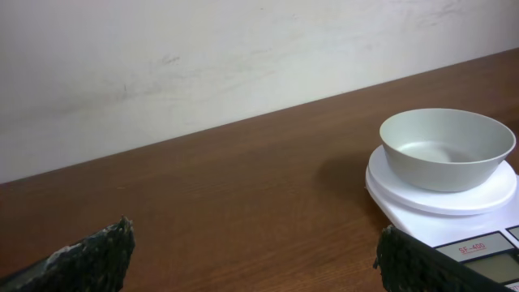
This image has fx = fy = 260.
Query: If the bowl located at (448, 145) were slid sideways to the nearer side edge of the photo, which edge would it reach, left or right?
Result: right
Query: Which side edge, left or right, would the scale located at (464, 222) leave the frame through if it took the shortest horizontal path out?
Result: right
